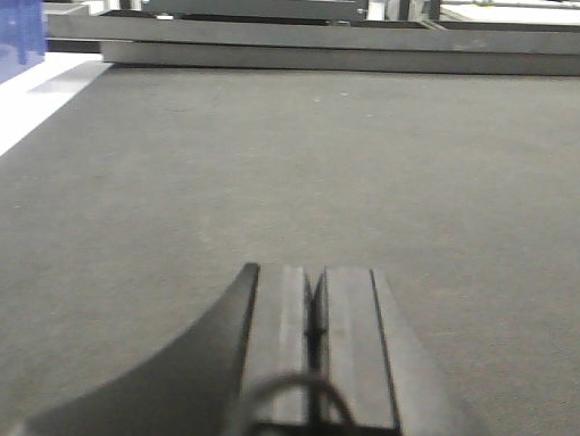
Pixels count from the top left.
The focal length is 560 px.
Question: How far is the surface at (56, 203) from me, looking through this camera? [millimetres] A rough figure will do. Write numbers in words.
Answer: Five hundred six millimetres.

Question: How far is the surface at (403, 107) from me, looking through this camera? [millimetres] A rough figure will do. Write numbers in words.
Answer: Eight hundred twenty-seven millimetres.

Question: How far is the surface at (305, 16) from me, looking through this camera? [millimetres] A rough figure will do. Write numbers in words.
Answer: One thousand six hundred eighty-three millimetres.

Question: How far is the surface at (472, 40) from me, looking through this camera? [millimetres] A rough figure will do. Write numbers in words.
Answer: One thousand twenty-five millimetres.

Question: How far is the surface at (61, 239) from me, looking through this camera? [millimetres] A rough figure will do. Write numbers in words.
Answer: Four hundred forty-four millimetres.

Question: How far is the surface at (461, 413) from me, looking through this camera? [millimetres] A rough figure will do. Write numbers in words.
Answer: Seventy-seven millimetres.

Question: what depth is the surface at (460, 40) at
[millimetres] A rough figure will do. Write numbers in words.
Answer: One thousand twenty-three millimetres.

